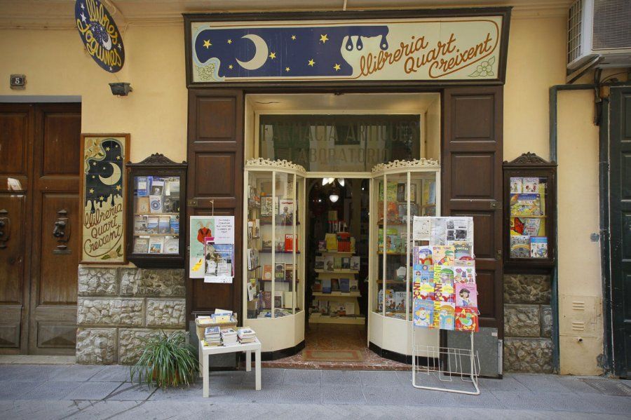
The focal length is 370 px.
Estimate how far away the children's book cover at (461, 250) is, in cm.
469.9
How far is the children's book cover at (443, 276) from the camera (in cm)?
458.6
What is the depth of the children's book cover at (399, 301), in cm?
542.6
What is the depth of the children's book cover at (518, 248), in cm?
502.3
